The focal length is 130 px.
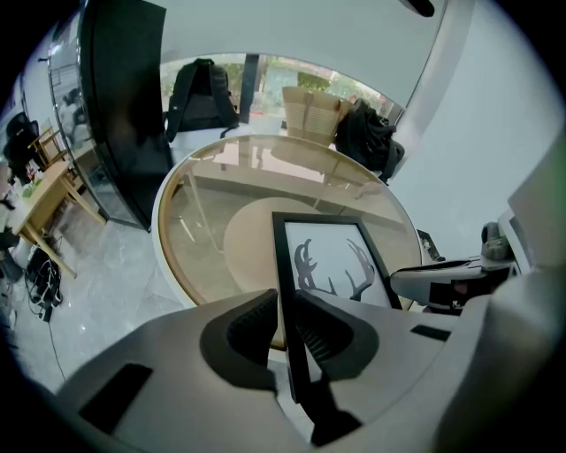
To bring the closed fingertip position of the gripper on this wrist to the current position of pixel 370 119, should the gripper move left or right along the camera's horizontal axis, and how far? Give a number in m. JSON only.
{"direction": "right", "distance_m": 0.347}

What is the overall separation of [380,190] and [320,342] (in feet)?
1.59

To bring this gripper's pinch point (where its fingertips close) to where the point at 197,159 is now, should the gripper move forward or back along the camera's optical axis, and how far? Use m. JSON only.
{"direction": "forward", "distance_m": 0.159}

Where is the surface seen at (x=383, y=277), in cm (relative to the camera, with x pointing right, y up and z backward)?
(11.8, -6.2, -13.3)

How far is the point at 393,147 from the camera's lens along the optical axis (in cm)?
49.1

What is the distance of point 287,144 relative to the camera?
0.45 meters

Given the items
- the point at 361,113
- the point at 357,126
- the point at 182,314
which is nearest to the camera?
the point at 182,314

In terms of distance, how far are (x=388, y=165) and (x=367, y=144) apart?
16.6 centimetres

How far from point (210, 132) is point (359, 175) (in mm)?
716

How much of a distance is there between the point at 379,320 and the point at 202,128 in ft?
2.75

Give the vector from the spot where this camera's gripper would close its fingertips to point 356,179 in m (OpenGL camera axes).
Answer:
(0.261, 0.227, -0.341)

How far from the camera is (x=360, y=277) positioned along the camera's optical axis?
0.13 metres

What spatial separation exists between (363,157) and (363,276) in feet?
2.12

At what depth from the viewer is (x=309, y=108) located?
48.2 cm

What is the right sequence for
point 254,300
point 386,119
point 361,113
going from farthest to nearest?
point 386,119
point 361,113
point 254,300

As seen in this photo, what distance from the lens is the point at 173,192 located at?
0.20 meters

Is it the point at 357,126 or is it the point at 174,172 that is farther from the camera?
the point at 357,126

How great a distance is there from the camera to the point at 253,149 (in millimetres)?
406

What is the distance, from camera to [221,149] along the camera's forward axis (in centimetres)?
33.0

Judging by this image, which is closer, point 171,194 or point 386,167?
point 171,194

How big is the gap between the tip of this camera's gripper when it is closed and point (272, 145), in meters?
0.47

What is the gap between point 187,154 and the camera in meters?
0.61

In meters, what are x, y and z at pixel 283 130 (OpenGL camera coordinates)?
(-0.009, 0.510, -0.628)

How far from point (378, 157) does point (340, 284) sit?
0.69 m

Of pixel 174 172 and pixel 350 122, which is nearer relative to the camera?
pixel 174 172

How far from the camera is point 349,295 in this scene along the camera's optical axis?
12.0 centimetres

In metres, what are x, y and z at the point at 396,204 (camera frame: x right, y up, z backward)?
(0.342, 0.064, -0.338)
